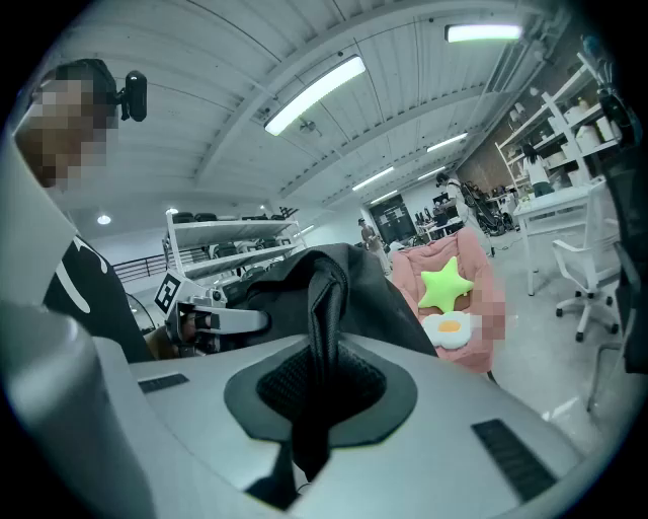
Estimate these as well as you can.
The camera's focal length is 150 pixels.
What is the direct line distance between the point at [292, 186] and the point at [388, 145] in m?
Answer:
Measured in 3D, the distance from the point at [292, 186] to the point at [388, 145] is 2.54 m.
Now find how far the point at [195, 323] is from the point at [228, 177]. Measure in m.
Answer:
A string stretched from the point at [228, 177] to the point at [195, 323] would measure 2.99 m.
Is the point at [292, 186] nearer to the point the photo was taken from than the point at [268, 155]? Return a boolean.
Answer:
False
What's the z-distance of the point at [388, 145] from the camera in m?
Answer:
The point at [388, 145] is at a depth of 3.06 m.
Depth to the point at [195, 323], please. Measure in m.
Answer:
From where the picture was taken, the point at [195, 323] is about 0.17 m away.
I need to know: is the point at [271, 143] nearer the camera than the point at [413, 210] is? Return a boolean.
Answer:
True
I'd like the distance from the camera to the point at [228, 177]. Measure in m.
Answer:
The point at [228, 177] lies at roughly 2.25 m from the camera.
